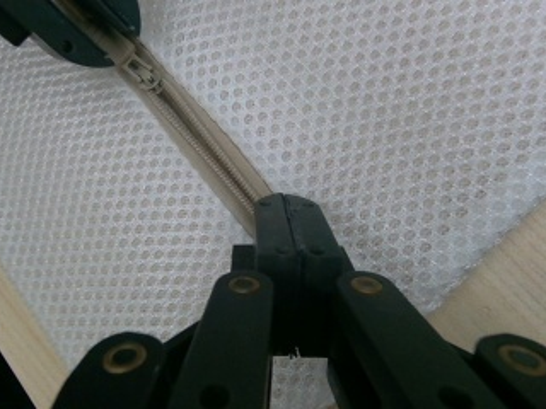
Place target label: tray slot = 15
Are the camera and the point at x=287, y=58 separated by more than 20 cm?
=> nope
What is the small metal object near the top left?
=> A zipper slider
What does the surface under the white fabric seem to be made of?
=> It seems to be made of light-colored wood.
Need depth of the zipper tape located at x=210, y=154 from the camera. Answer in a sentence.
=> It's 10.4 cm away.
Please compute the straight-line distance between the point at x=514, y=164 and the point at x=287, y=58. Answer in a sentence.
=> I'd say 7.2 cm.
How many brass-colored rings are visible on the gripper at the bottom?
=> There are four brass-colored rings.
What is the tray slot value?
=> 15
